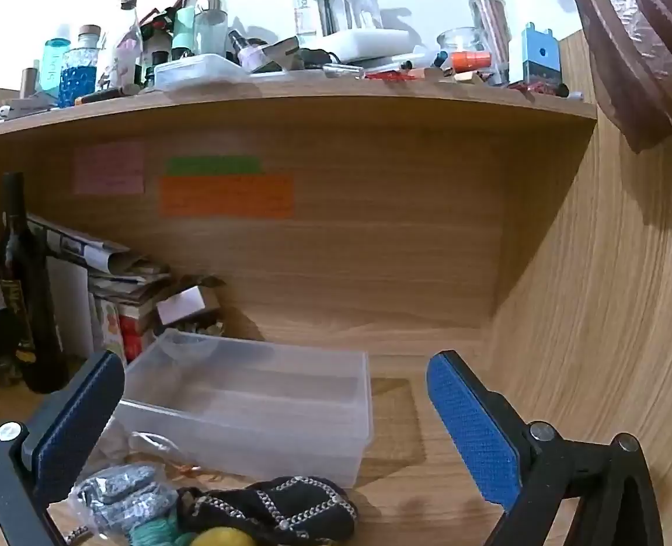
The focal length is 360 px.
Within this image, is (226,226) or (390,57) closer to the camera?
(390,57)

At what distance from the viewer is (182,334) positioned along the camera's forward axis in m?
0.426

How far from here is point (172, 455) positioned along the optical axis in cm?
30.2

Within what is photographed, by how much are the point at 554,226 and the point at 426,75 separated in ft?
0.754

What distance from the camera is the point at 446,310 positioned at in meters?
0.538

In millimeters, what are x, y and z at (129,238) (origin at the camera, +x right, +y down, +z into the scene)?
(-330, -54, 513)

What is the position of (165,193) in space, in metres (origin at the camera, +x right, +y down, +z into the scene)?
(-0.256, -0.120, 0.494)

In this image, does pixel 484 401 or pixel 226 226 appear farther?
pixel 226 226

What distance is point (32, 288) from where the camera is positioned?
0.318m

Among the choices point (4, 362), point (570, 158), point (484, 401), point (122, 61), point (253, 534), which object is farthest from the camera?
point (4, 362)

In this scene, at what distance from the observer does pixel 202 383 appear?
44.4cm

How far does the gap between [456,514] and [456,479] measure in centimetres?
4.8

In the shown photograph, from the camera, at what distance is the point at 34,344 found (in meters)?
0.328

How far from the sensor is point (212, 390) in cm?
43.4

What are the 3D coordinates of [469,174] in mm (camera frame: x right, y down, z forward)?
(196, -137, 481)

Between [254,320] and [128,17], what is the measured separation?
461mm

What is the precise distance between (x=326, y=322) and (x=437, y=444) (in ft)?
0.828

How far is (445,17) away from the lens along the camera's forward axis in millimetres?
432

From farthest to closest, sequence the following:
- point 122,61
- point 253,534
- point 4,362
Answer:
1. point 4,362
2. point 122,61
3. point 253,534

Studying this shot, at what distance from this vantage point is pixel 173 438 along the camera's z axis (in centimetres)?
29.1

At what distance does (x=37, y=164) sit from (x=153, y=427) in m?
0.524

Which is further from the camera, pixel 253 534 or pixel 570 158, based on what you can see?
pixel 570 158

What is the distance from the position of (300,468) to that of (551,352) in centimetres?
29.2
